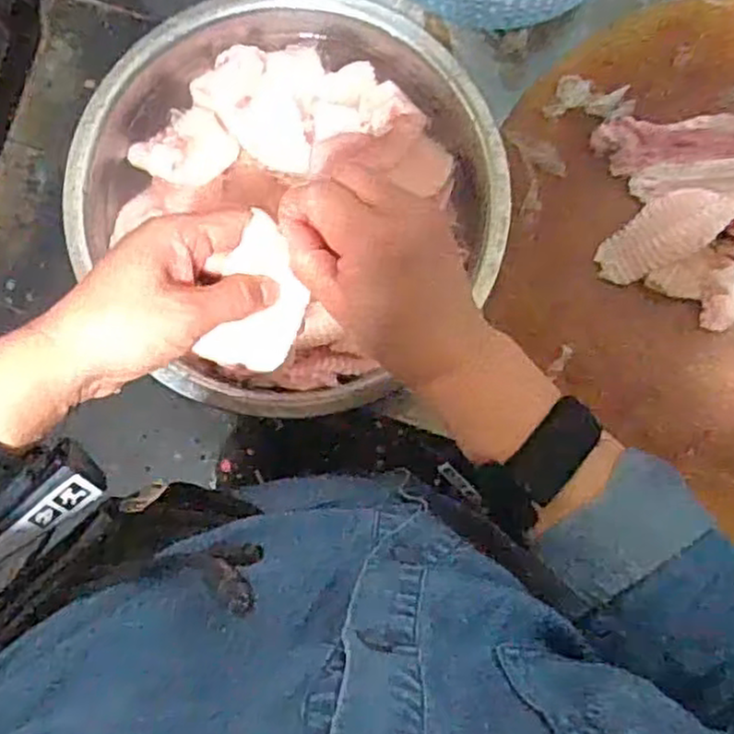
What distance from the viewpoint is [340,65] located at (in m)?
0.532

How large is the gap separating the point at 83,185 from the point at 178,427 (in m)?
0.891

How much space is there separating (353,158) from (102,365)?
0.891ft

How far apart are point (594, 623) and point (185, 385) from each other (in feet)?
0.902

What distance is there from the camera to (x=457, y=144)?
516 mm

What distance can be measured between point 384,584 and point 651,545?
134 millimetres

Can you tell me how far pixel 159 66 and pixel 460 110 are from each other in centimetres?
21.7

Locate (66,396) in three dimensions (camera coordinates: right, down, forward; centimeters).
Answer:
(-14.1, 1.4, 33.3)

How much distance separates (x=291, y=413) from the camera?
0.469m

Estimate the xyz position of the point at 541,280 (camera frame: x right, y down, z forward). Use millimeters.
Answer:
(129, -64, 550)

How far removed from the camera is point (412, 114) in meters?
0.528

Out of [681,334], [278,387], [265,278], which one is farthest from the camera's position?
[681,334]

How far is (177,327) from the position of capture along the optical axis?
337 millimetres

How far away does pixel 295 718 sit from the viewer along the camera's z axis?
0.614 feet

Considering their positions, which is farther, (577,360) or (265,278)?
(577,360)

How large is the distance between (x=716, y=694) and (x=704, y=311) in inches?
12.84

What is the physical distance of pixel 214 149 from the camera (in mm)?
510

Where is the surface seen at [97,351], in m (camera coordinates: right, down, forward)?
(-0.124, -0.007, 0.327)

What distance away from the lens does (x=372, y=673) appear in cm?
20.6

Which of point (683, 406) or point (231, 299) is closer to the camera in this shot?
point (231, 299)

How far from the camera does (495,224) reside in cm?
49.2

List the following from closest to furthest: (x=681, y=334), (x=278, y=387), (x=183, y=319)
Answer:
(x=183, y=319), (x=278, y=387), (x=681, y=334)

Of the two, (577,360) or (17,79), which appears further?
(17,79)
